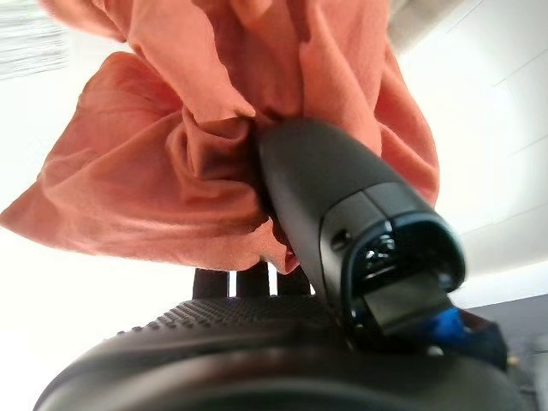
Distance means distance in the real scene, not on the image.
**What distance separates point (398, 222) from point (353, 302)? No need to be exact.**
18 mm.

**What's the camera's distance to point (398, 222)? No need to be exact.**
49 mm.

**Looking at this photo, what's the depth of point (425, 329)? No need to be exact.**
48 mm.

**What's the distance to point (353, 302) from the camera position? No need to be exact.**
53 mm.

